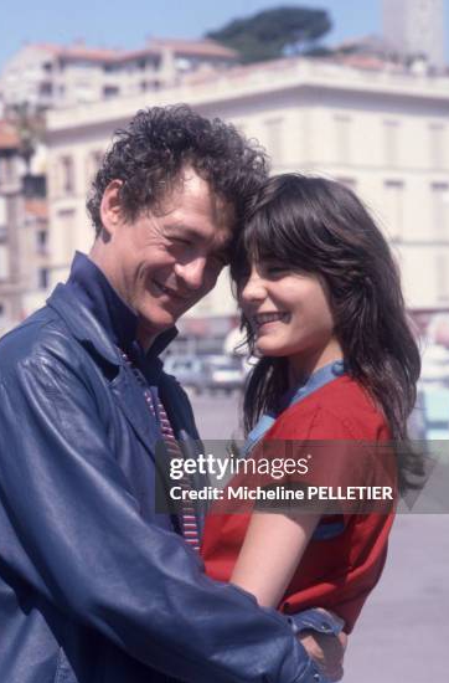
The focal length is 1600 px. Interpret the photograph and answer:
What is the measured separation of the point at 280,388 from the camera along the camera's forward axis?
8.78ft

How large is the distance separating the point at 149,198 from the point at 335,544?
605mm

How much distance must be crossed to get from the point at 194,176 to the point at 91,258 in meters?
0.21

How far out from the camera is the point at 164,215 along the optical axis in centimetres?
244

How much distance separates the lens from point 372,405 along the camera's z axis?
2380 mm

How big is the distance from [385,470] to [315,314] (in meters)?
0.27

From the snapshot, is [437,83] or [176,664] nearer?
[176,664]

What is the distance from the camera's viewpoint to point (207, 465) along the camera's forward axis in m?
2.58

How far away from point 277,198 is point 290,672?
0.73 m

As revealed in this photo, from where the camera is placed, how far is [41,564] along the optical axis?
7.03 feet

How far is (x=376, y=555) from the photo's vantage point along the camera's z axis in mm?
2347

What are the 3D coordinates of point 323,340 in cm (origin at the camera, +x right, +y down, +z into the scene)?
(15, 0, 249)

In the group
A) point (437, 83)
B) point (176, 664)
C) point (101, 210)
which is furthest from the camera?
point (437, 83)

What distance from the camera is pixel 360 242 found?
95.9 inches

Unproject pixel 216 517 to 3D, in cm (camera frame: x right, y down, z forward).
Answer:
(-1, 26, 236)

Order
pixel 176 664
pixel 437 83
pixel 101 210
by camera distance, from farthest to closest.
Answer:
1. pixel 437 83
2. pixel 101 210
3. pixel 176 664

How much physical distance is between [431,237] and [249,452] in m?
58.3

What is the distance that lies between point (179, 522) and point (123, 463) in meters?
0.21

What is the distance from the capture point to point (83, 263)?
2478mm

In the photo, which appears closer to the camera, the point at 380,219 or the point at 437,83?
the point at 380,219

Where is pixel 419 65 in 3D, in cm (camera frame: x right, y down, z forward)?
(792, -1119, 6491)

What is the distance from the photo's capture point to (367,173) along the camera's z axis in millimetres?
59281

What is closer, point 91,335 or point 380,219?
point 91,335
